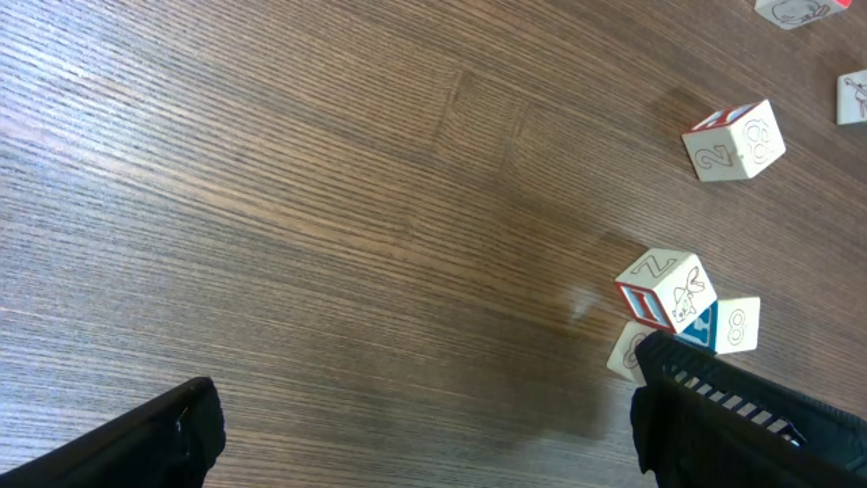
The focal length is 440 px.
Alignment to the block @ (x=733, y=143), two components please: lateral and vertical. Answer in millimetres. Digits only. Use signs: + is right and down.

149, -23

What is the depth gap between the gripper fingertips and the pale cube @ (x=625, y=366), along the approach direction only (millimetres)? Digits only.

117

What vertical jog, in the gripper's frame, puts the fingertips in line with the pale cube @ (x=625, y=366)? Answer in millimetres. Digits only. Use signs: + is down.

94

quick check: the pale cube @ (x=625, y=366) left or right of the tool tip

right

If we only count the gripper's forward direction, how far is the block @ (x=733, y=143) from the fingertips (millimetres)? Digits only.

147

